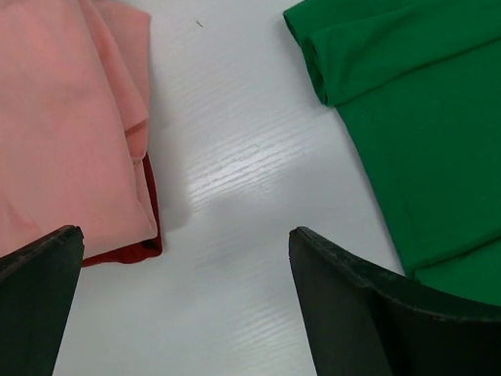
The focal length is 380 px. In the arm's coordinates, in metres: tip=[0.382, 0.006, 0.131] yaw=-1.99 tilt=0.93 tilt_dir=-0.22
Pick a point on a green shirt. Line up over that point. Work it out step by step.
Green shirt: pixel (402, 42)
Going straight down, the gripper lands at: (232, 218)
Error right in the picture ≈ 0.106 m
Error up in the picture ≈ 0.106 m
Picture right, in the arm's axes = (cos(yaw), sin(yaw)) = (cos(-1.99), sin(-1.99)) = (-0.407, -0.913)
Picture up, in the arm's axes = (-sin(yaw), cos(yaw)) = (0.913, -0.407)
Move = error right × picture right + error up × picture up = 0.106 × (-0.407, -0.913) + 0.106 × (0.913, -0.407) = (0.054, -0.140) m
Goal = tip + move = (0.382, 0.006) + (0.054, -0.140) = (0.436, -0.134) m
Distance to move = √(0.054² + (-0.140)²) = 0.150 m
Already lined up (within 0.02 m)? 0.150 ≥ 0.02, so no
